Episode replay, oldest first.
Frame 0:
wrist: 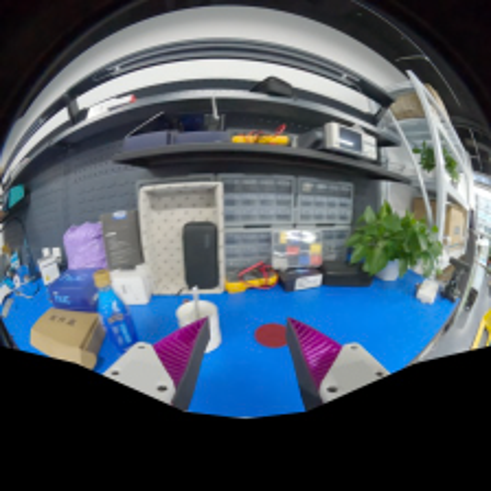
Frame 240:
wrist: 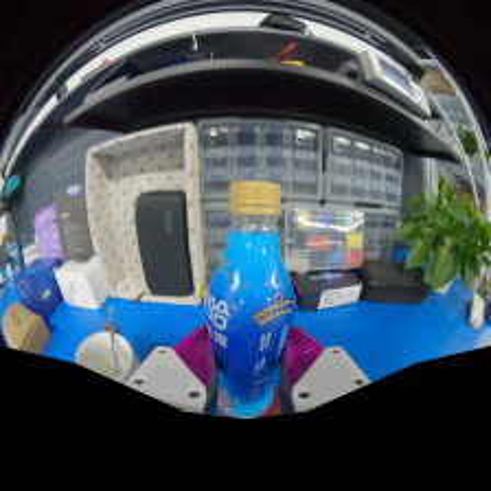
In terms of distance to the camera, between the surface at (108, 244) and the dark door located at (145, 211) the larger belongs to the surface at (108, 244).
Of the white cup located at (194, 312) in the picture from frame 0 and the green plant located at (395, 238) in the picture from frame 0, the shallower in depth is the white cup.
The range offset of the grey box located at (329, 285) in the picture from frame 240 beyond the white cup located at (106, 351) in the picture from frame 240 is 19.6 centimeters.
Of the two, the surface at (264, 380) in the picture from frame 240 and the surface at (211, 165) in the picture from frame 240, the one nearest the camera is the surface at (264, 380) in the picture from frame 240.
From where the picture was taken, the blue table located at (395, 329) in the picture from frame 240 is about 26.1 centimeters away.
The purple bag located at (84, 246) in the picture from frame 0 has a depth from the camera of 49.8 centimeters.
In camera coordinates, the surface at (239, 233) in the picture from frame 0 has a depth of 68.6 centimeters.
